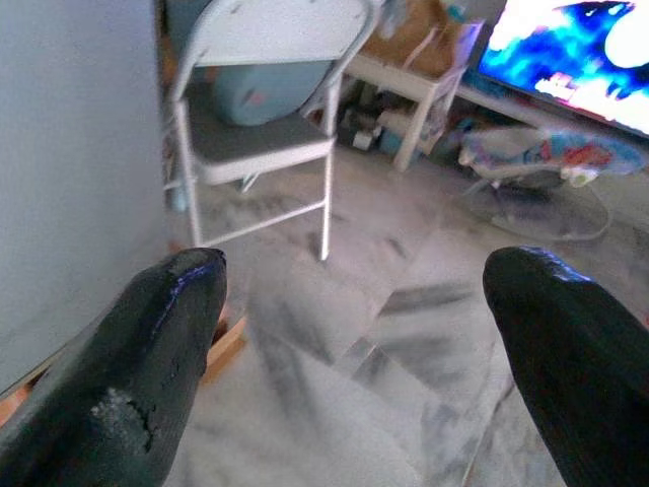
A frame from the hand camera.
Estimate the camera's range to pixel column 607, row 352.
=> Close to 0.062 m.
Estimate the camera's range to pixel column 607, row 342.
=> Close to 0.063 m.
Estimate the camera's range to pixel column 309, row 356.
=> Close to 0.990 m.
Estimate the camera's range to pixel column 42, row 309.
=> Close to 0.573 m.
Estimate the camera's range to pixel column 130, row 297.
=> Close to 0.068 m.
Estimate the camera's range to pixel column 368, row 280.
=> Close to 1.232 m.
